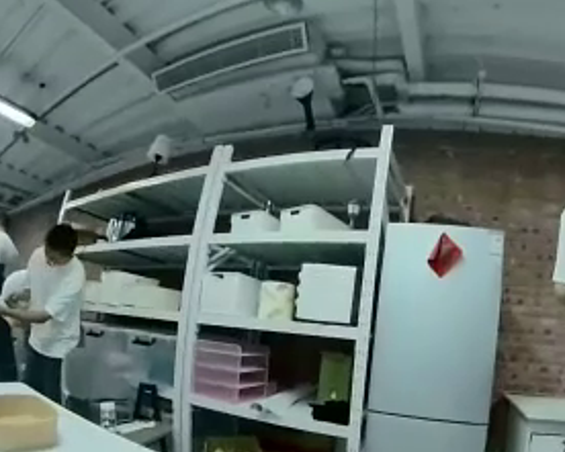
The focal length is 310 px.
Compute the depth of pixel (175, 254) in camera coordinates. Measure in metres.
About 2.197 metres
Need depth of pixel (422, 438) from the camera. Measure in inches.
About 36.8 inches
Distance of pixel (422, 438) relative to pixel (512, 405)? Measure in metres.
About 0.628 metres
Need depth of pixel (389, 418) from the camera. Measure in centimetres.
About 103.4 centimetres
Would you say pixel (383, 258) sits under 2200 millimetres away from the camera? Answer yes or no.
Yes
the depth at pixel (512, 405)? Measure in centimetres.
About 106.0 centimetres
